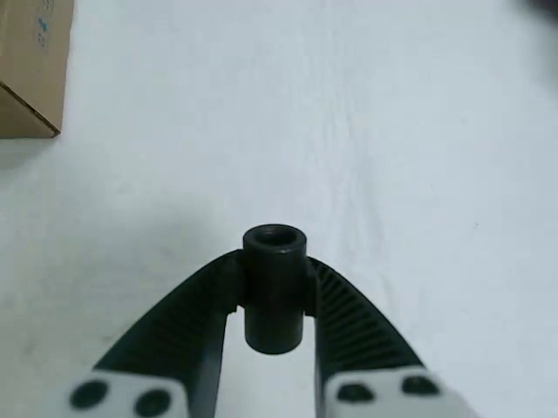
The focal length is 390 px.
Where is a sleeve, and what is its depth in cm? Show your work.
Location: (275, 300)
Opposite edges: (276, 224), (276, 353)
Size in pixels = 353 - 224 = 129 px
Actual size ≈ 4.4 cm
Depth = focal length × actual size / size in pixels = 390 × 4.4 / 129 = 13.3 cm
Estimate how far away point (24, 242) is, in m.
0.192
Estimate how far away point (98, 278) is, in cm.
18.8
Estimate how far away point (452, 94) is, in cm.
21.8
